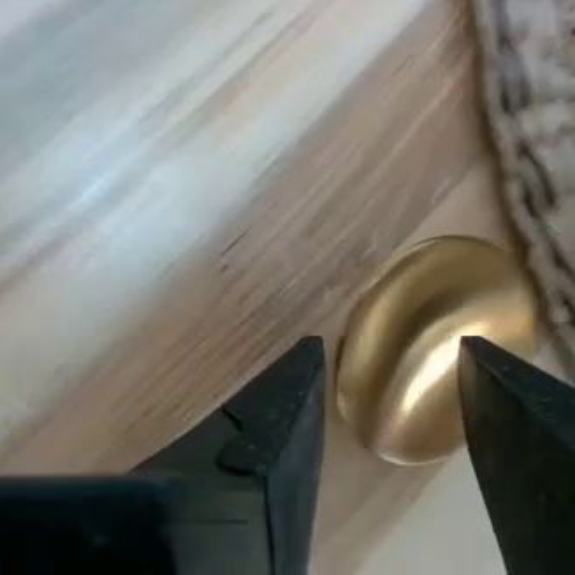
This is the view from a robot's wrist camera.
The horizontal offset in the image from the tool tip to the gold spoon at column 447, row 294 is 0.014 m to the right.
The estimated depth of the gold spoon from the camera is 0.130 m.
Measured in the wrist cam image, the gold spoon's vertical distance from the end effector's aim line is 0.005 m up.
